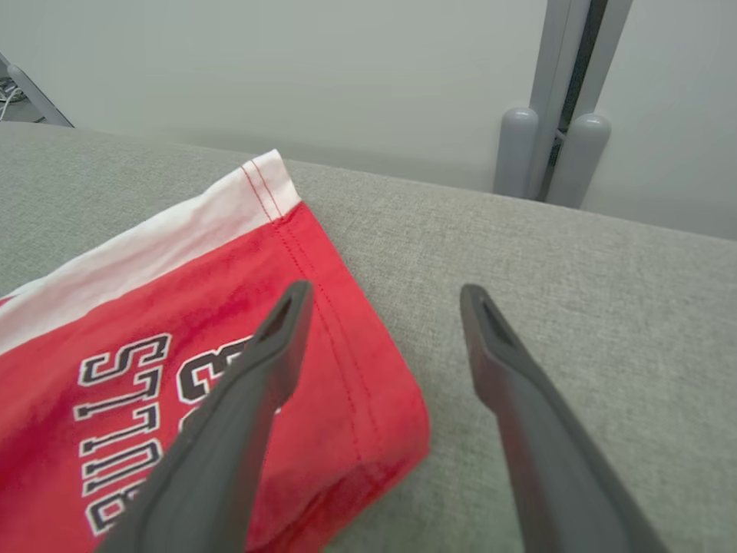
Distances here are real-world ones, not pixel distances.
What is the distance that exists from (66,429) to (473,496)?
0.148 m

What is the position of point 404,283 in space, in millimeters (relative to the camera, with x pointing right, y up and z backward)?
(17, -3, -175)

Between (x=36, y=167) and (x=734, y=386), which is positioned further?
(x=36, y=167)

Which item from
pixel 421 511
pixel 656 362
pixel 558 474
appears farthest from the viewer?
pixel 656 362

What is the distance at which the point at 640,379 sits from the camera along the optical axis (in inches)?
5.37

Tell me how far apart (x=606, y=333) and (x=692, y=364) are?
3.3 cm

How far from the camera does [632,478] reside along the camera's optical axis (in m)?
0.117

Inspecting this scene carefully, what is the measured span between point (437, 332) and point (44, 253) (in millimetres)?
222

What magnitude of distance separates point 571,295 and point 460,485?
0.304 ft

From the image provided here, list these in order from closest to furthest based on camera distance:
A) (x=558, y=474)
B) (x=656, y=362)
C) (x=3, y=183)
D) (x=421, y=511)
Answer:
(x=558, y=474) → (x=421, y=511) → (x=656, y=362) → (x=3, y=183)

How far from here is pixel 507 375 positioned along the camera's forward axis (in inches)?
3.12

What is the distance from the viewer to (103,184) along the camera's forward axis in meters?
0.253

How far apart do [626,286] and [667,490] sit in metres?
0.080

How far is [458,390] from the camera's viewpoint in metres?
0.140

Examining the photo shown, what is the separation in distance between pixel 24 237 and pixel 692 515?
0.344 meters

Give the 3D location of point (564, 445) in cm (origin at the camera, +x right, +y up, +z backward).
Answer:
(3.5, -3.0, -6.5)

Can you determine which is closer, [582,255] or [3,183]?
[582,255]

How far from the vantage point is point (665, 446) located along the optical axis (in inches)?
4.77

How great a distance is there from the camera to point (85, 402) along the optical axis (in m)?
0.145

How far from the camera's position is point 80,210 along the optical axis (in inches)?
9.42

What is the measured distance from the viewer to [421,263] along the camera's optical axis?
0.598ft

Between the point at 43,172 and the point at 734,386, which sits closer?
the point at 734,386

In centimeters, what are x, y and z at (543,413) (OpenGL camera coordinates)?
(3.4, -2.6, -7.0)
